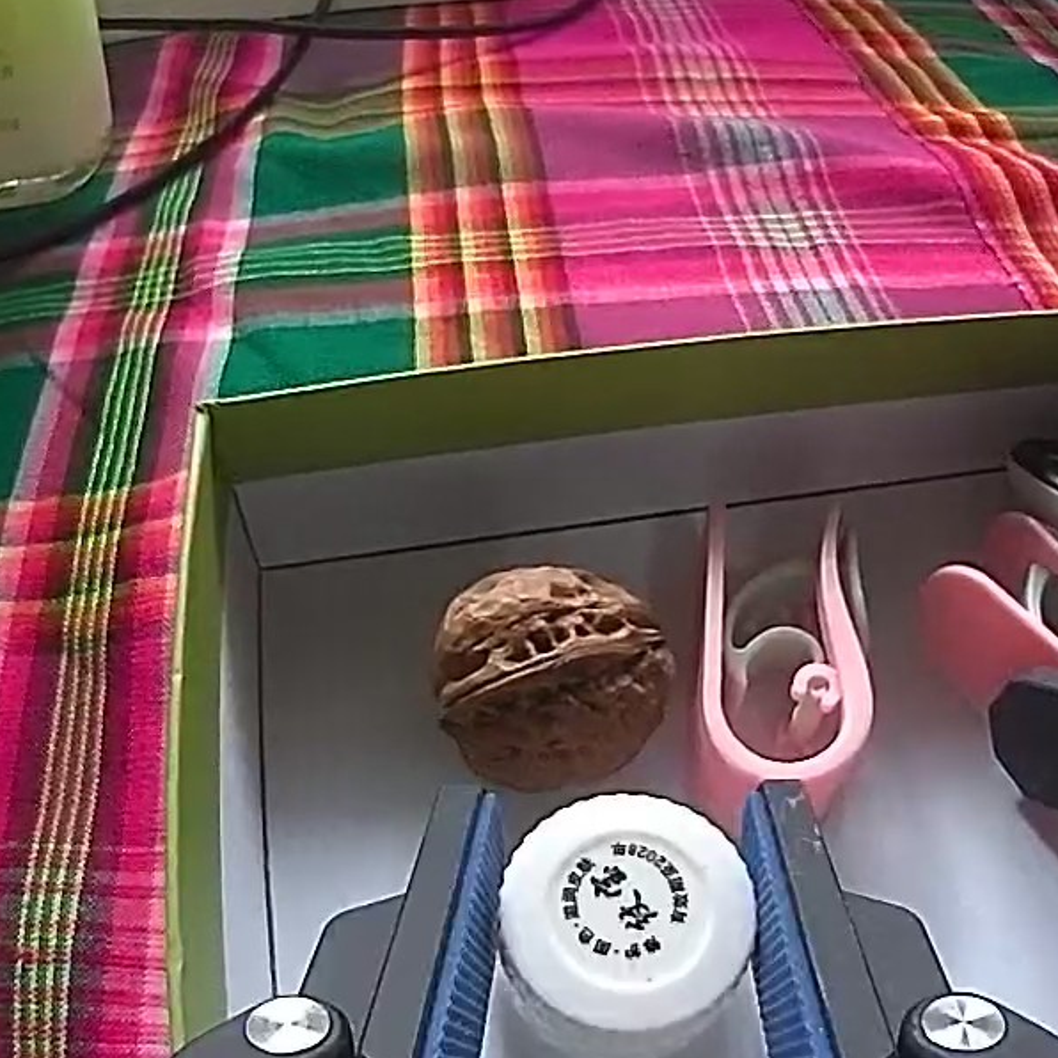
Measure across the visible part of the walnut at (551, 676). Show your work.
Real size ≈ 2.9 cm
Opposite edges: (433, 692), (672, 660)
Size in pixels = √((672 − 433)² + (692 − 660)²) = 241 px
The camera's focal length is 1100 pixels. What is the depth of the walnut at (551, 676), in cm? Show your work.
Depth = focal length × real size / size in pixels = 1100 × 2.9 / 241 = 13.2 cm
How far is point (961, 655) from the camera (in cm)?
15.3
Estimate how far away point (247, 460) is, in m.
0.145
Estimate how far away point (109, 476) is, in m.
0.176
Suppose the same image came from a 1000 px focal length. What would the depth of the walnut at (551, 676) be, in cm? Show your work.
Depth = focal length × real size / size in pixels = 1000 × 2.9 / 241 = 12.0 cm
